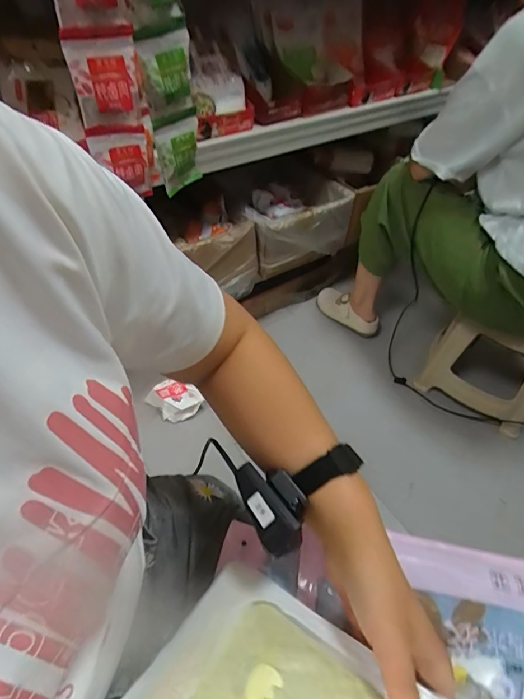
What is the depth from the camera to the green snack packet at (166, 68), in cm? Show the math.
Edges: (160, 36), (174, 102)
Real span across the line of sight ~ 10.4 cm
Span in pixels = sqrt((174 - 160)**2 + (102 - 36)**2) = 67 px
Focal length ~ 420 px
Depth = focal length * real span / span in pixels = 420 * 10.4 / 67 = 65.2 cm
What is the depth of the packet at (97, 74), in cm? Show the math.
Edges: (80, 31), (102, 126)
Real span across the line of sight ~ 13.4 cm
Span in pixels = sqrt((102 - 80)**2 + (126 - 31)**2) = 98 px
Depth = focal length * real span / span in pixels = 420 * 13.4 / 98 = 57.4 cm
